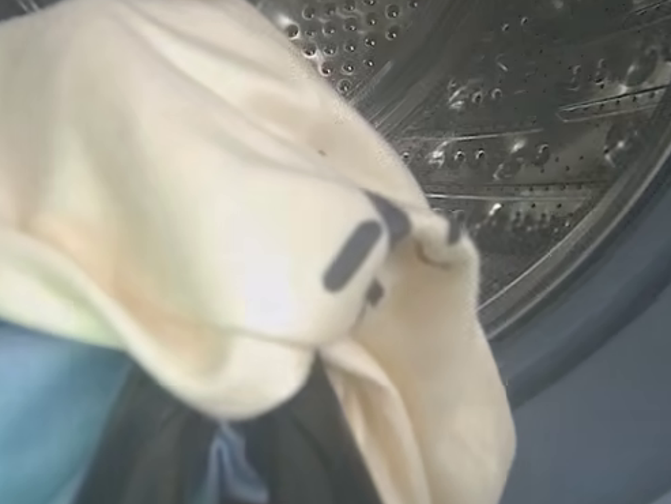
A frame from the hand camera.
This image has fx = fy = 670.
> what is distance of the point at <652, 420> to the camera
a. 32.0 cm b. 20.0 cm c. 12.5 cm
b
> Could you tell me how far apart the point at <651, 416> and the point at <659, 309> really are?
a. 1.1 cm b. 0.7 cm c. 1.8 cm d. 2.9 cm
d
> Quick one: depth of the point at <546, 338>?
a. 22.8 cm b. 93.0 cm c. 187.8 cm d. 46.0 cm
a
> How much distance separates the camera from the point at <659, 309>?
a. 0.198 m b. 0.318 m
a
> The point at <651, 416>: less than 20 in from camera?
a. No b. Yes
b
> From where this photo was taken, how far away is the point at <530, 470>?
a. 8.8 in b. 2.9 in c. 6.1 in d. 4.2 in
a
